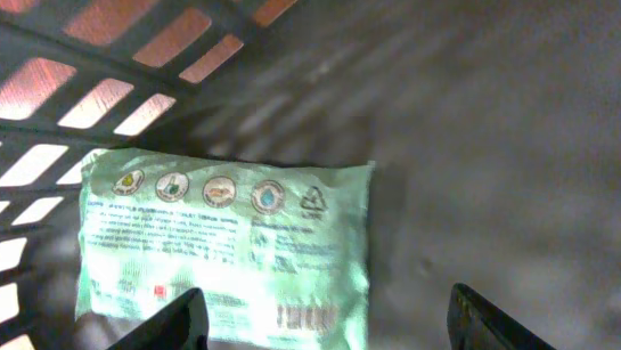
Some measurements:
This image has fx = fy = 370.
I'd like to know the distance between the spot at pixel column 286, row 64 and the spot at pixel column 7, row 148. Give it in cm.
10.3 centimetres
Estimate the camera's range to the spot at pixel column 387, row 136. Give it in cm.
15.1 centimetres
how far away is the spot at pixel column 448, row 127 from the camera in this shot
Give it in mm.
145 millimetres
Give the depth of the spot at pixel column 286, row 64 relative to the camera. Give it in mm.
159 millimetres
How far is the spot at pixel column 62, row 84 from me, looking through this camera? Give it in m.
0.115 metres
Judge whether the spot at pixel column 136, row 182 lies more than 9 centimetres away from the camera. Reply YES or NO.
YES
